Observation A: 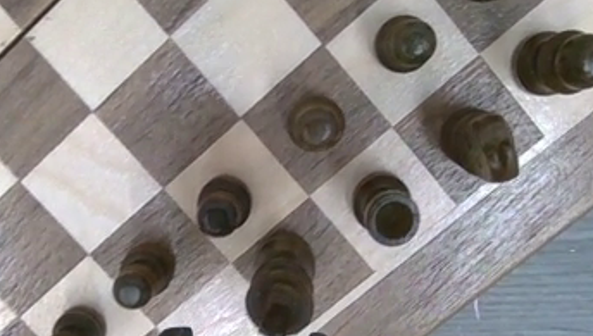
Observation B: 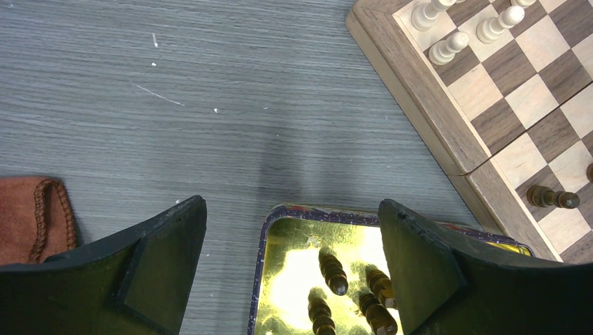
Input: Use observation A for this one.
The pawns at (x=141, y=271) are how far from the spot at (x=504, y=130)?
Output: Roughly 9.9 centimeters in a straight line.
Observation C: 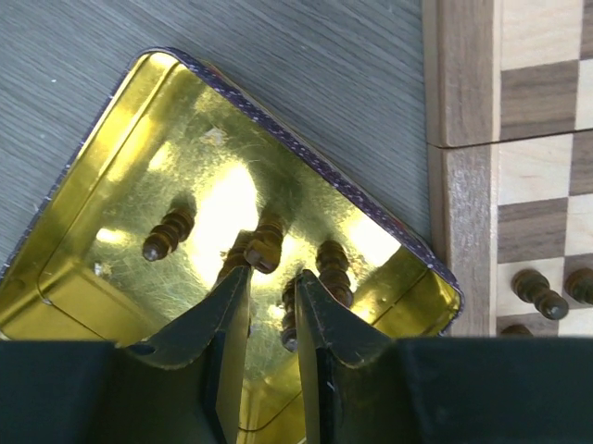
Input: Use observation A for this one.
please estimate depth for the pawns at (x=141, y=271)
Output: It's roughly 19.8 centimeters from the lens.
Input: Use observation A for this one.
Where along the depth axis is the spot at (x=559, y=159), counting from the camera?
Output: Its depth is about 21.6 centimeters.
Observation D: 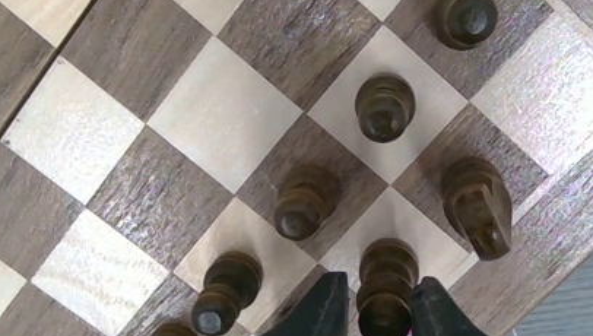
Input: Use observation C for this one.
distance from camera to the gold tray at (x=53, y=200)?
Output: I'd estimate 16.5 centimeters.
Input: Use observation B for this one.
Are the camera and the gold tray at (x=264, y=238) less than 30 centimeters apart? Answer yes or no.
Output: Yes
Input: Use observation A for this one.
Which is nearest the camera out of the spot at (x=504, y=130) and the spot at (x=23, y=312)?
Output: The spot at (x=504, y=130), by the look of it.
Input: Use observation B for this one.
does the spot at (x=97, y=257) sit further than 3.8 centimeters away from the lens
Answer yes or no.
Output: Yes
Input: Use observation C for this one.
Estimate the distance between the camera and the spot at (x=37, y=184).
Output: I'd say 21.6 centimeters.
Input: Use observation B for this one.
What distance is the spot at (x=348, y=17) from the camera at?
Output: 21.4 centimeters from the camera.
